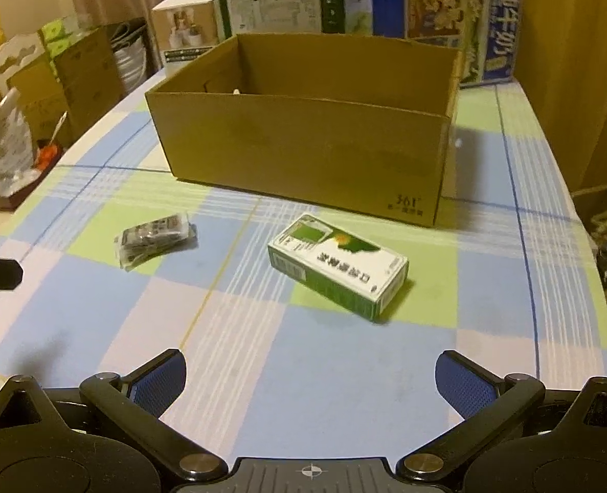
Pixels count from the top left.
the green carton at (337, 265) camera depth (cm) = 31.8
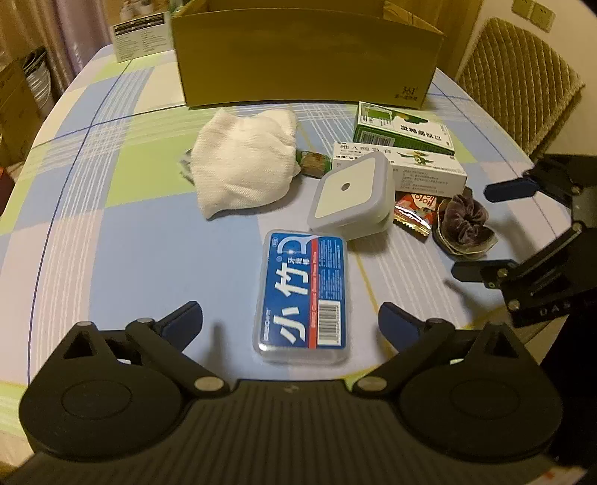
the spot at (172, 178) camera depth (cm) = 25.4
